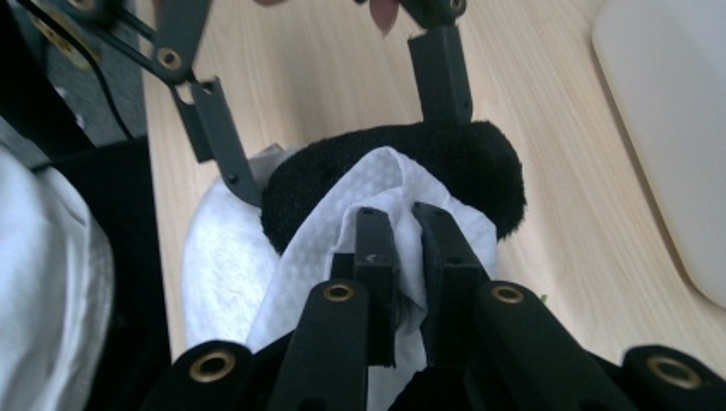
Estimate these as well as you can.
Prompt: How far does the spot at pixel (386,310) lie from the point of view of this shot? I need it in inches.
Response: ~3.0 in.

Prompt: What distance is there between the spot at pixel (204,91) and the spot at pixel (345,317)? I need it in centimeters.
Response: ~10.9 cm.

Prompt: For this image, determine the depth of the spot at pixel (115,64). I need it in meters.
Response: ~1.078 m.

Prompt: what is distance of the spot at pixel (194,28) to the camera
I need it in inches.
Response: ~4.6 in.

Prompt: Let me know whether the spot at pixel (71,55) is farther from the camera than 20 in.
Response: Yes.

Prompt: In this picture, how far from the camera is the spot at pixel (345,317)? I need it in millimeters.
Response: ~64 mm.

